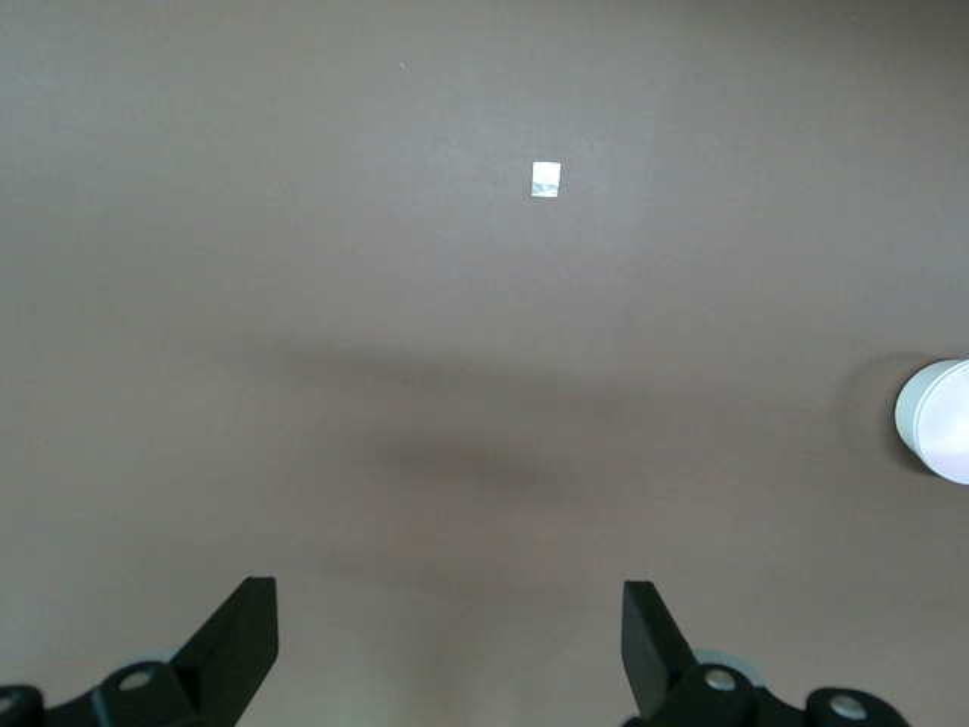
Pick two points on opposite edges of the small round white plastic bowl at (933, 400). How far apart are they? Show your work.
Real size ≈ 9.9 cm
Opposite edges: (931, 365), (931, 470)
Size in the image = 470 − 365 = 105 px
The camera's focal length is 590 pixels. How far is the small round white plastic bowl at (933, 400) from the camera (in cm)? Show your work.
Depth = focal length × real size ÷ size in the image = 590 × 9.9 ÷ 105 = 55.6 cm
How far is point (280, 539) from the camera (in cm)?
62.9
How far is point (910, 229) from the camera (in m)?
0.549
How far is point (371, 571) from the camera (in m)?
0.635
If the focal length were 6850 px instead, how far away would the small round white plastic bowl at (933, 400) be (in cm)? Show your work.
Depth = focal length × real size ÷ size in the image = 6850 × 9.9 ÷ 105 = 645.9 cm
